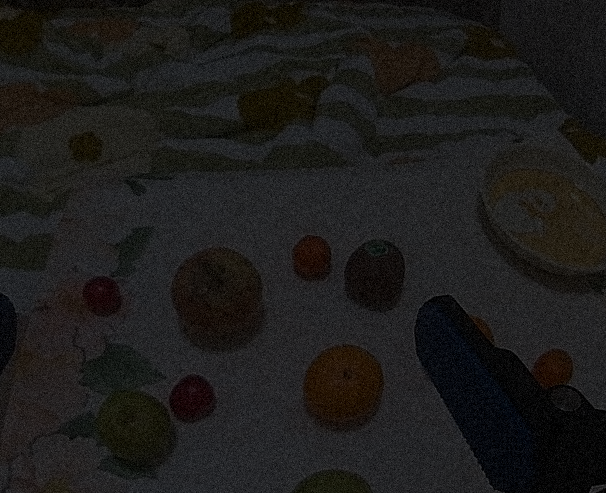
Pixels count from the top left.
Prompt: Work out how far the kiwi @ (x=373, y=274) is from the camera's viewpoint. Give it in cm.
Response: About 40.0 centimeters

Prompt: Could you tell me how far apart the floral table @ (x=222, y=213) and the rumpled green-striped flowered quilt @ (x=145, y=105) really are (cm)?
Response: About 53.1 centimeters

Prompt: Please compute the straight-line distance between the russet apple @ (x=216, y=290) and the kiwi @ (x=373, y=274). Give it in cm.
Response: About 13.3 centimeters

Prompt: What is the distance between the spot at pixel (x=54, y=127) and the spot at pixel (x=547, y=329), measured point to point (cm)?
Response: About 85.4 centimeters

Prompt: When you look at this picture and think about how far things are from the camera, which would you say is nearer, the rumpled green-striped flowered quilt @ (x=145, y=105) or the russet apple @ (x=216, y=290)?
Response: The russet apple

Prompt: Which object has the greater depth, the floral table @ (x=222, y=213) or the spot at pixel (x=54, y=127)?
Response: The spot at pixel (x=54, y=127)

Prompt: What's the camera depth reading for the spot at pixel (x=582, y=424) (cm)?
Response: About 7.2 centimeters

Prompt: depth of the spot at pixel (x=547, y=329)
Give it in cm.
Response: About 40.6 centimeters

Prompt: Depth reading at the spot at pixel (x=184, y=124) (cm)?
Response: About 85.4 centimeters

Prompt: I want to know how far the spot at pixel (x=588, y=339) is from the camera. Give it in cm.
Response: About 39.7 centimeters

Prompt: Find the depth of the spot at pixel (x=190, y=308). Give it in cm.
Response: About 35.1 centimeters

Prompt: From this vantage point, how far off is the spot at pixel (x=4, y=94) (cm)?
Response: About 83.6 centimeters

